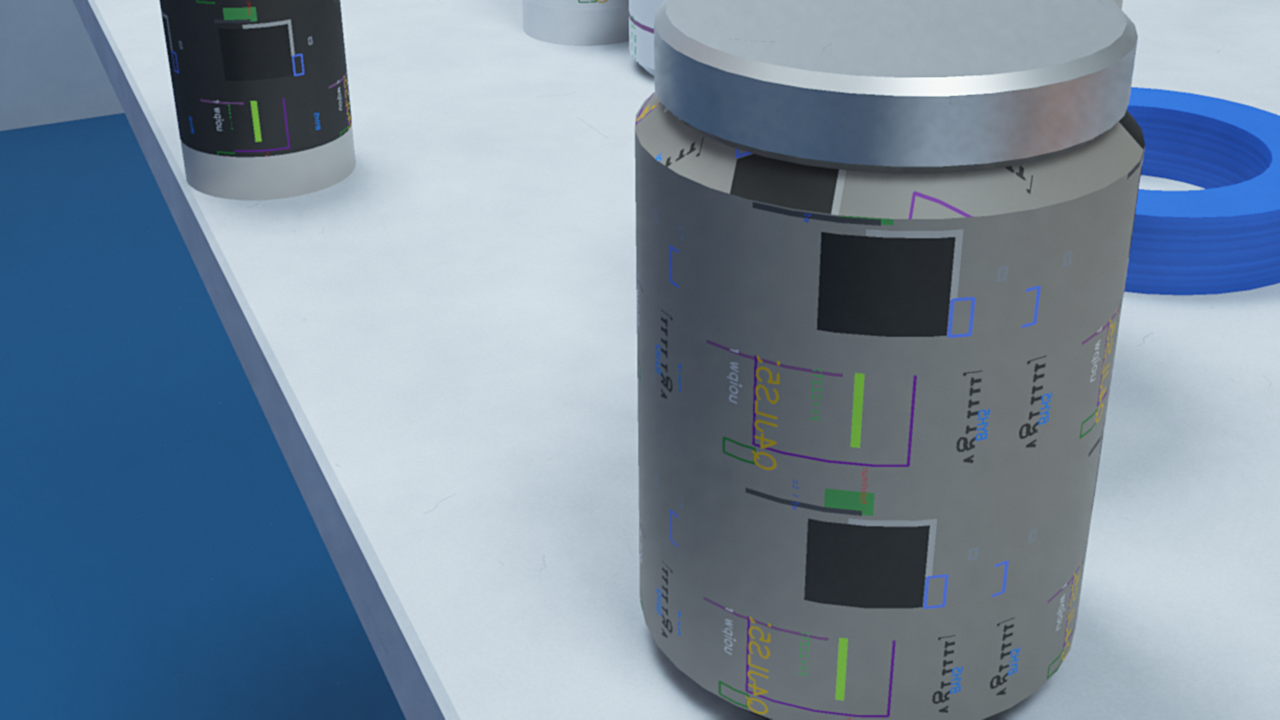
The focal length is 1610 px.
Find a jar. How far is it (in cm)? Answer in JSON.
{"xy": [877, 343], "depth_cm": 25.1}
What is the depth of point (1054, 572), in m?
0.286
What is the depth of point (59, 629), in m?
1.837
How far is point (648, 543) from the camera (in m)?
0.305
